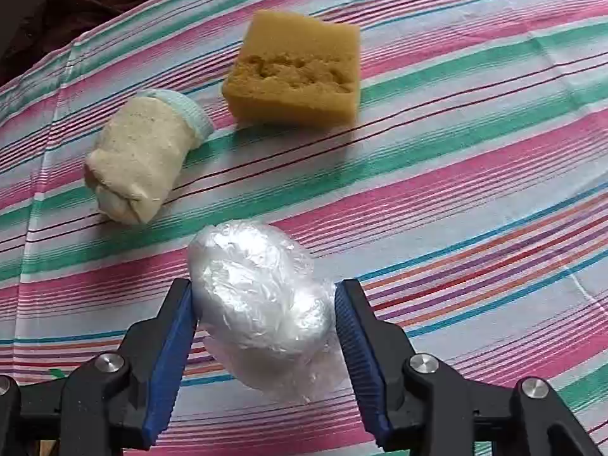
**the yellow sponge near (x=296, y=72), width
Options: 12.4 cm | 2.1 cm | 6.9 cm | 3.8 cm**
6.9 cm

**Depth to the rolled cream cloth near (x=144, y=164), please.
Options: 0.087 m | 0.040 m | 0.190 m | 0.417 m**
0.190 m

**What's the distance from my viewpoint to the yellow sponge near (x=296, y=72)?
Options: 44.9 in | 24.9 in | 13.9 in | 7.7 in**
7.7 in

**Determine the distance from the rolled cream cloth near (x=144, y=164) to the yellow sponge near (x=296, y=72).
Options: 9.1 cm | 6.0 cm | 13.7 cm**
9.1 cm

